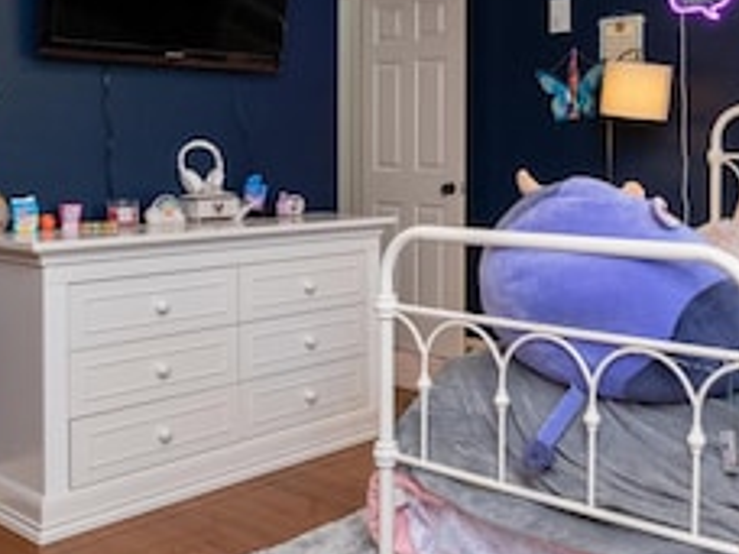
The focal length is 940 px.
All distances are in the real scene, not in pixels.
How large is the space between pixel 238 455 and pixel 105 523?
0.50 m

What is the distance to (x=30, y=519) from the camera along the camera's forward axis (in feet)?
10.0

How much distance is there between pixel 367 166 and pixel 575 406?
10.6 ft

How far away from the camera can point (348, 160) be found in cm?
544

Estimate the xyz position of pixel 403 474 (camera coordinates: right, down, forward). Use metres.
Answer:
(0.11, 0.51, 2.58)

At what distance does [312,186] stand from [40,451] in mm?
1659

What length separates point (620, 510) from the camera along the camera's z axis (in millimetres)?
2136

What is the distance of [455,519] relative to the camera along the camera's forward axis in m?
2.52

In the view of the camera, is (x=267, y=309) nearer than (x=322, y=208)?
Yes

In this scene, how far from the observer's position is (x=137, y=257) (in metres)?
3.08

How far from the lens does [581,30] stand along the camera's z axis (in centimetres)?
432

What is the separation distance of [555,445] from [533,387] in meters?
0.18

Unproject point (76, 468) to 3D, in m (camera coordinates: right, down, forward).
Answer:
(-0.86, 0.56, 3.05)

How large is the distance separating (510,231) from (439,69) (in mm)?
2760

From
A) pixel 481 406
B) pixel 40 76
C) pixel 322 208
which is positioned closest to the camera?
pixel 481 406

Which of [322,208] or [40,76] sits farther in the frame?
[322,208]

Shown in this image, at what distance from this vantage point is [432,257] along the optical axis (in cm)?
490

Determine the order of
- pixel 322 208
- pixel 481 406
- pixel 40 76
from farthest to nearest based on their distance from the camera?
1. pixel 322 208
2. pixel 40 76
3. pixel 481 406

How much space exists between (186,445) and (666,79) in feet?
7.77

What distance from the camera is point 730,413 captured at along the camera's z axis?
206 centimetres

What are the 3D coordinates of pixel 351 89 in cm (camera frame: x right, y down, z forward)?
(-8, -109, 533)

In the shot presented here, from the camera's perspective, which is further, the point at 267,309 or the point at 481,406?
the point at 267,309

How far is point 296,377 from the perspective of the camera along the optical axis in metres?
3.58
